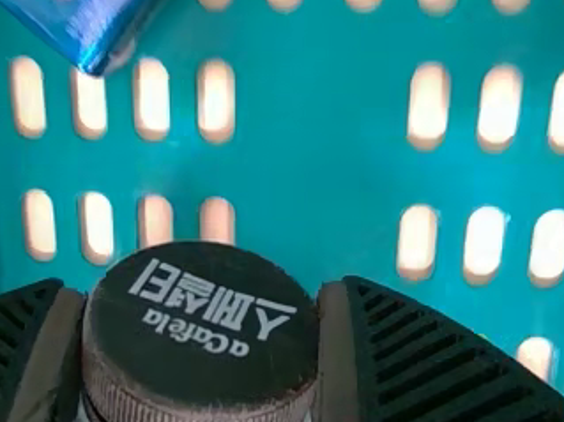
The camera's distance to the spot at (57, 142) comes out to 19.1 centimetres.
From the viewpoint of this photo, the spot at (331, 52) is 18.0 centimetres away.
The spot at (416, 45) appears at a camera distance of 17.8 centimetres.
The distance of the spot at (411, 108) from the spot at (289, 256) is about 5.2 centimetres.
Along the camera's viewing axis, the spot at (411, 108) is 18.2 centimetres out.
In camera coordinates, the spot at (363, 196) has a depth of 18.9 centimetres.
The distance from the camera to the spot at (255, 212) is 19.3 centimetres.
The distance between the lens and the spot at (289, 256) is 19.6 centimetres.
